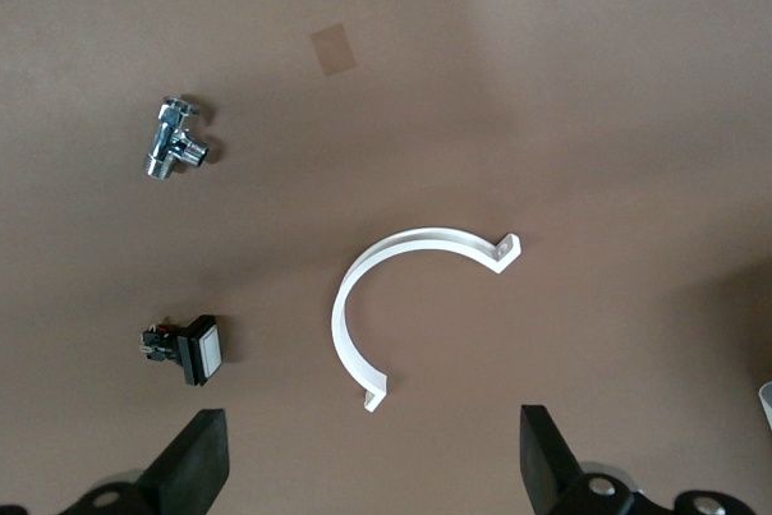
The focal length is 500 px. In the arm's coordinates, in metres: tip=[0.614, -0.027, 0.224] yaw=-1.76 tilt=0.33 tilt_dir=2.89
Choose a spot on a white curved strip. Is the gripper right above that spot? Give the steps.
White curved strip: pixel (445, 239)
Going straight down, the gripper lands at: (399, 189)
Error right in the picture ≈ 0.035 m
Error up in the picture ≈ -0.040 m
Picture right, in the arm's axes = (cos(yaw), sin(yaw)) = (cos(-1.76), sin(-1.76)) = (-0.188, -0.982)
Picture up, in the arm's axes = (-sin(yaw), cos(yaw)) = (0.982, -0.188)
Move = error right * picture right + error up * picture up = 0.035 * (-0.188, -0.982) + (-0.040) * (0.982, -0.188) = (-0.046, -0.027) m
Goal = tip + move = (0.614, -0.027) + (-0.046, -0.027) = (0.568, -0.054) m
Distance to move = sqrt((-0.046)^2 + (-0.027)^2) = 0.053 m
Lined up (within 0.02 m)? 0.053 >= 0.02, so no
